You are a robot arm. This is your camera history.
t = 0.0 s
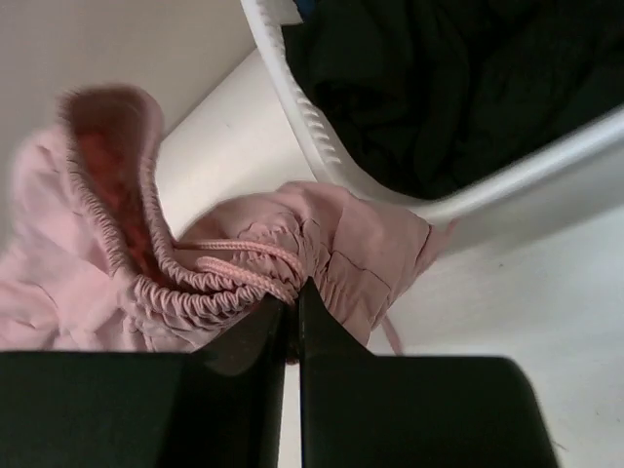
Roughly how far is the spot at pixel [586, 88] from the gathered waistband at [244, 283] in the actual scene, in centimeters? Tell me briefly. They're about 24.0 cm apart.
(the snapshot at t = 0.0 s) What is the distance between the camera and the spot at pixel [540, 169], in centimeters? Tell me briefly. About 22.5 cm from the camera.
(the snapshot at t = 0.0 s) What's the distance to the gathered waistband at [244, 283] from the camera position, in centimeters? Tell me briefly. It's about 12.5 cm away.
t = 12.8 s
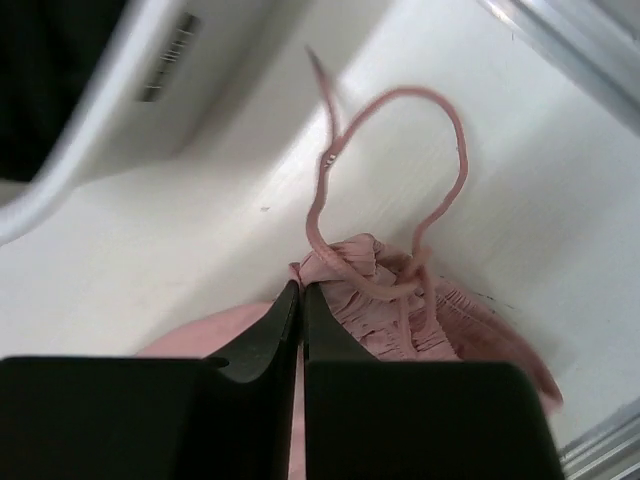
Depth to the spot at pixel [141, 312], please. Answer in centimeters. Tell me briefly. 33.8 cm from the camera.
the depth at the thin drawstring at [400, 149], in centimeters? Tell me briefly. I'd say 26.2 cm.
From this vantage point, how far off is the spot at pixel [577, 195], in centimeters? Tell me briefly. Somewhere near 25.0 cm.
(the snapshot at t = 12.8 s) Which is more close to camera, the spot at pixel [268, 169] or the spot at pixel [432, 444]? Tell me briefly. The spot at pixel [432, 444], it seems.
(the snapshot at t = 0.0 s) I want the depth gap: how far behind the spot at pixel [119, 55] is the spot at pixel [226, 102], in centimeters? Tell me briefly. 10.9 cm, approximately.
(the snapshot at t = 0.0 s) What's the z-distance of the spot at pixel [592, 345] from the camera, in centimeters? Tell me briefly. It's 33.2 cm away.
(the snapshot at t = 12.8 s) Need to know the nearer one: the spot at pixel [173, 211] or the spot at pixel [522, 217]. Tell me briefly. The spot at pixel [522, 217], it seems.
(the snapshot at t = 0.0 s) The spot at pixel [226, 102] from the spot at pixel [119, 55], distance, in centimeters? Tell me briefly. About 15.2 cm, straight-line.
